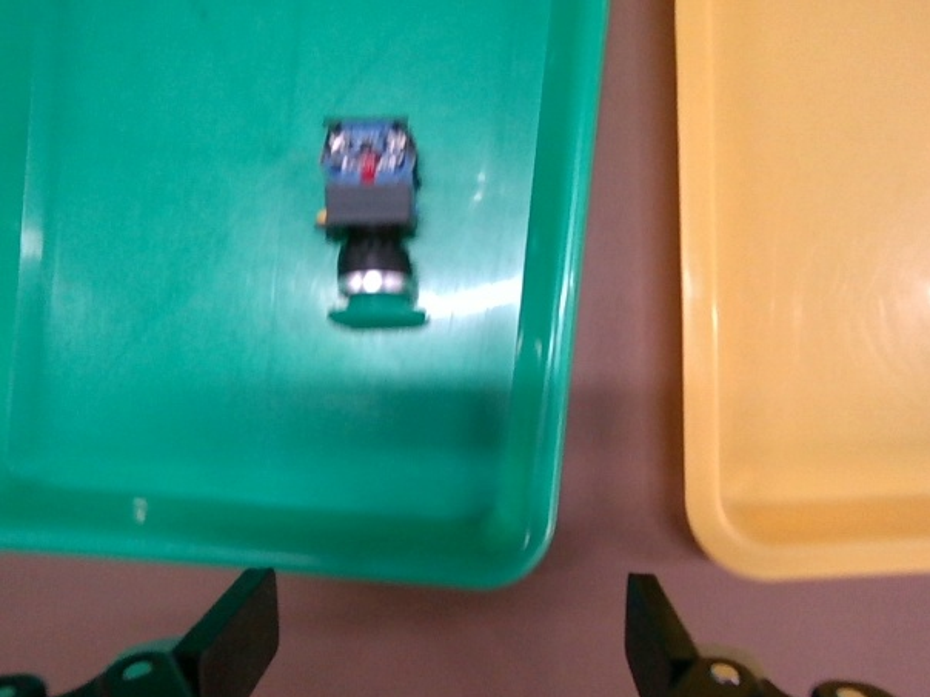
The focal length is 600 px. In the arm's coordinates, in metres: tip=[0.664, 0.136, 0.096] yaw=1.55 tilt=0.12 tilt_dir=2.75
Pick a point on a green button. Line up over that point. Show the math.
Green button: at (370, 216)
Spot straight below the gripper: (460, 507)
Offset right in the image ~ -0.032 m
Offset up in the image ~ 0.119 m
Image right, in the arm's axes = (cos(yaw), sin(yaw)) = (cos(1.55), sin(1.55)) = (0.021, 1.000)
Image up, in the arm's axes = (-sin(yaw), cos(yaw)) = (-1.000, 0.021)
Move = offset right * image right + offset up * image up = -0.032 * (0.021, 1.000) + 0.119 * (-1.000, 0.021) = (-0.120, -0.030) m
Goal = tip + move = (0.664, 0.136) + (-0.120, -0.030) = (0.544, 0.106) m
Distance to move = sqrt((-0.120)**2 + (-0.030)**2) = 0.124 m
Lined up already (within 0.02 m)? 0.124 >= 0.02, so no
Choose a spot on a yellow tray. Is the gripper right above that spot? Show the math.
Yellow tray: at (830, 308)
Spot straight below the gripper: (460, 507)
Offset right in the image ~ 0.168 m
Offset up in the image ~ 0.088 m
Image right, in the arm's axes = (cos(yaw), sin(yaw)) = (cos(1.55), sin(1.55)) = (0.021, 1.000)
Image up, in the arm's axes = (-sin(yaw), cos(yaw)) = (-1.000, 0.021)
Move = offset right * image right + offset up * image up = 0.168 * (0.021, 1.000) + 0.088 * (-1.000, 0.021) = (-0.084, 0.170) m
Goal = tip + move = (0.664, 0.136) + (-0.084, 0.170) = (0.580, 0.306) m
Distance to move = sqrt((-0.084)**2 + 0.170**2) = 0.190 m
Lined up (within 0.02 m)? 0.190 >= 0.02, so no
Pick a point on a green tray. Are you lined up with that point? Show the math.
Green tray: at (183, 402)
Spot straight below the gripper: (460, 507)
Offset right in the image ~ -0.118 m
Offset up in the image ~ 0.048 m
Image right, in the arm's axes = (cos(yaw), sin(yaw)) = (cos(1.55), sin(1.55)) = (0.021, 1.000)
Image up, in the arm's axes = (-sin(yaw), cos(yaw)) = (-1.000, 0.021)
Move = offset right * image right + offset up * image up = -0.118 * (0.021, 1.000) + 0.048 * (-1.000, 0.021) = (-0.050, -0.117) m
Goal = tip + move = (0.664, 0.136) + (-0.050, -0.117) = (0.614, 0.019) m
Distance to move = sqrt((-0.050)**2 + (-0.117)**2) = 0.127 m
Lined up (within 0.02 m)? 0.127 >= 0.02, so no
